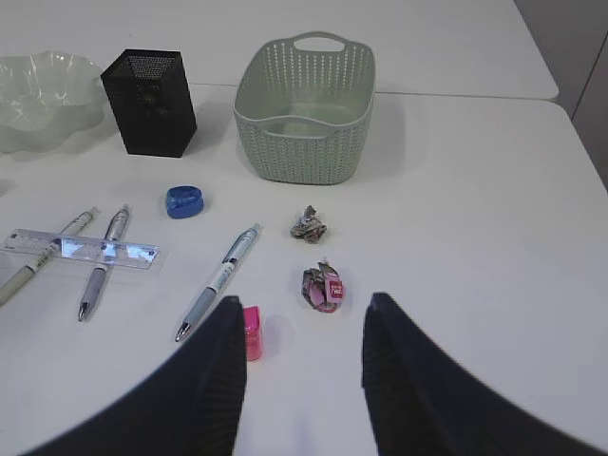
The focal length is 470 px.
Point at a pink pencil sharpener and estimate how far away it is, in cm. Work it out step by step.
Location: (252, 313)
Edge pixels: (251, 307), (254, 359)
Size in the image = sqrt((254 - 251)**2 + (359 - 307)**2) = 52 px
Actual size ~ 4.3 cm
Depth = focal length * actual size / size in the image = 470 * 4.3 / 52 = 38.9 cm
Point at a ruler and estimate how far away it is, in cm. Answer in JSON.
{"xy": [22, 241], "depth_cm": 48.9}
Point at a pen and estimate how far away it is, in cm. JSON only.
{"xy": [245, 239], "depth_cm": 47.9}
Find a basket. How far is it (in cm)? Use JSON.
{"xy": [302, 104], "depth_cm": 67.9}
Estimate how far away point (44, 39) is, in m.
0.87
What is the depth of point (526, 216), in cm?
50.6
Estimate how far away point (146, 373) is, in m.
0.38
